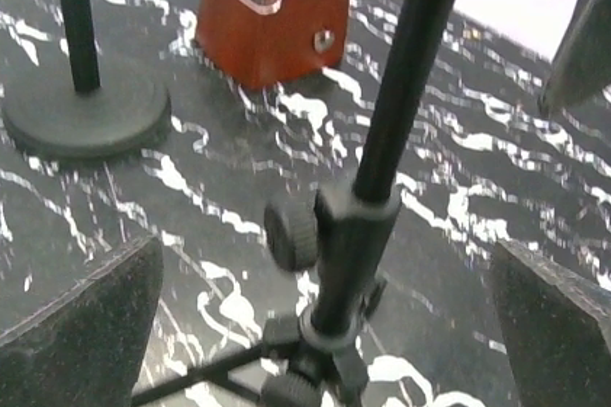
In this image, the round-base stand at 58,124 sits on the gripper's left.
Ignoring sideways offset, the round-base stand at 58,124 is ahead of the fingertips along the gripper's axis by 18 centimetres.
